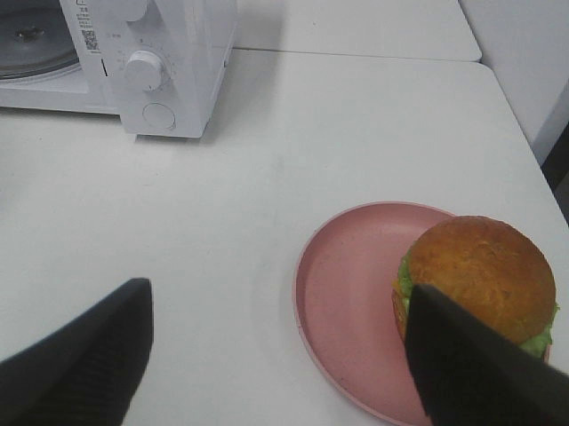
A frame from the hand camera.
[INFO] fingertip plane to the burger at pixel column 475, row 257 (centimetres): 17.5
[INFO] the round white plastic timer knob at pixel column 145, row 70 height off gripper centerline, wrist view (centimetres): 3.2 up
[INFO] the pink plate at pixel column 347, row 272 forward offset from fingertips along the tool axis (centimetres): 26.0
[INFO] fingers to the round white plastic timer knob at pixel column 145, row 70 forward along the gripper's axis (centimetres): 35.6
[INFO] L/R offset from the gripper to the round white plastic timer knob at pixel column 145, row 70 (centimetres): 13.0 left
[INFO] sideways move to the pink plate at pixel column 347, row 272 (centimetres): 6.3 right
